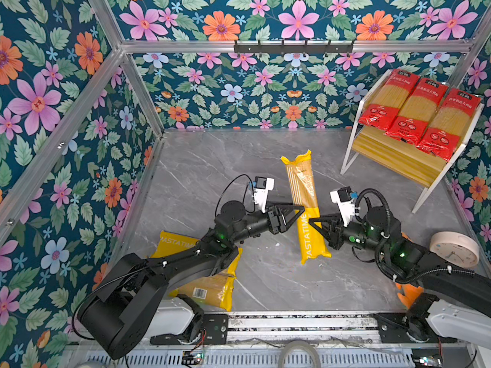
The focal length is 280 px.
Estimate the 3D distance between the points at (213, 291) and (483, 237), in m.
0.899
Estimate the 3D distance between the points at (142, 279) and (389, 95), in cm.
76.9
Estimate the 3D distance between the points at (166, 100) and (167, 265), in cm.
82.4
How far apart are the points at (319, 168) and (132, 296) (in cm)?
79.1
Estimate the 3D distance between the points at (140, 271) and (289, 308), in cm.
49.4
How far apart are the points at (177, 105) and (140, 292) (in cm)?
87.4
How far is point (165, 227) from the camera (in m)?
0.960
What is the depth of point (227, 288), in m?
0.807
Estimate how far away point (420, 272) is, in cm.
56.2
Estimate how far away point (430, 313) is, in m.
0.635
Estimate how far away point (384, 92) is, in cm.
83.5
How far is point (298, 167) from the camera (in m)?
0.741
